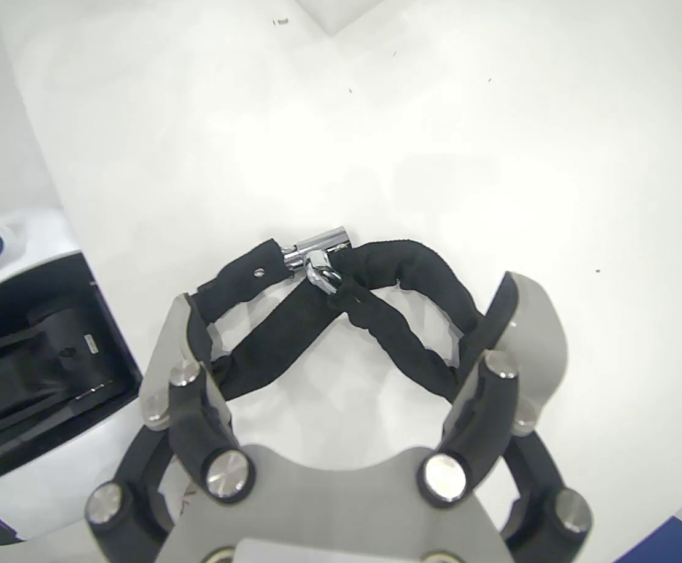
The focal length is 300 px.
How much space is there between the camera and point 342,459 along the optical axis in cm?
21.4

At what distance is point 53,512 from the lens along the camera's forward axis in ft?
1.569

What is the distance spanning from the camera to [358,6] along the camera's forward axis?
209 millimetres

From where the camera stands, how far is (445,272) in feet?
0.642

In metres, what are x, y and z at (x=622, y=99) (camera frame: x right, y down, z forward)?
(0.234, -0.151, 0.226)

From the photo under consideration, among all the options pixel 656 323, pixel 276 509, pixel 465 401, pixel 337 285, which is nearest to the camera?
pixel 276 509

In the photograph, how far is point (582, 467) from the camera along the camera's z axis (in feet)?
0.731

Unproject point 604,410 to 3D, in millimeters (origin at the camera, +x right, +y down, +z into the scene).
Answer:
(206, 100, 224)

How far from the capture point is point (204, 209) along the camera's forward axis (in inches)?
8.32

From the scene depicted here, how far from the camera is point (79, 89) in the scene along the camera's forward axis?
8.12 inches

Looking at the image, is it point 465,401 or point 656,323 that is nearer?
point 465,401

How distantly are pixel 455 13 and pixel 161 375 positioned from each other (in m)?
0.315

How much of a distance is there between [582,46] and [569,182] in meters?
0.119

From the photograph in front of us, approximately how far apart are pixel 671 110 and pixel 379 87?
0.253 meters

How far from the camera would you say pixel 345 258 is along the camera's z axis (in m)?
0.197

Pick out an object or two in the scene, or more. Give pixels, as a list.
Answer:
- black chain (387,331)

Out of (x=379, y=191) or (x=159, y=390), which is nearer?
(x=159, y=390)

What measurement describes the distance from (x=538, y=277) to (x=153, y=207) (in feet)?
0.961
